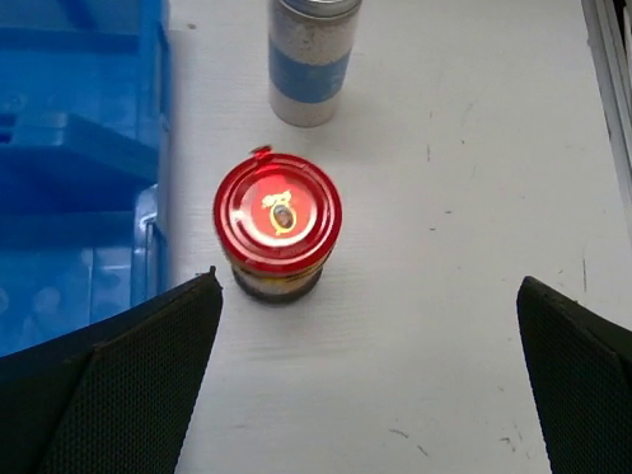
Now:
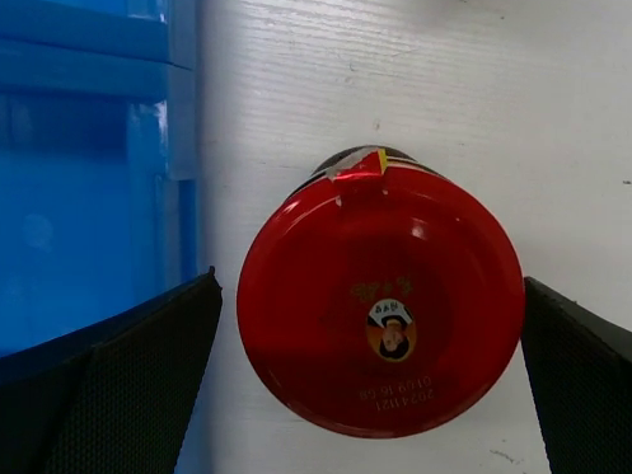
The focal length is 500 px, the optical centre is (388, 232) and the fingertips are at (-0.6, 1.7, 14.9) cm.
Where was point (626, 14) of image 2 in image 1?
[406, 143]
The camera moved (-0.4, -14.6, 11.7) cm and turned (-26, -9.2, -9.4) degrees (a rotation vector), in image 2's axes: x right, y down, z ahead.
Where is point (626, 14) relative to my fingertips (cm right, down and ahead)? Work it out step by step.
Match in image 1: (406, 143)
Lens distortion: small
Without the rotation = (406, 143) rotated by (26, 9.2, 9.4) degrees = (542, -124)
Shift in y = -124 - 14 = -138 px
Pixels from centre = -124 - 232 = -356 px
Depth = (focal length × move down - pixels from centre × move ahead) / shift = (500 × (-14.6) - (-356) × 11.7) / (-138) = (-7300 - (-4165.2)) / (-138) = -3134.8 / (-138) = 22.7 cm
Right of the camera ≈ 11.0 cm
Down from the camera ≈ -10.0 cm
From the fingertips = (right, down, depth) - fingertips = (11.0, -10.0, 22.7) - (-0.6, 1.7, 14.9) = (11.6, -11.7, 7.8) cm
Between the fingers? no
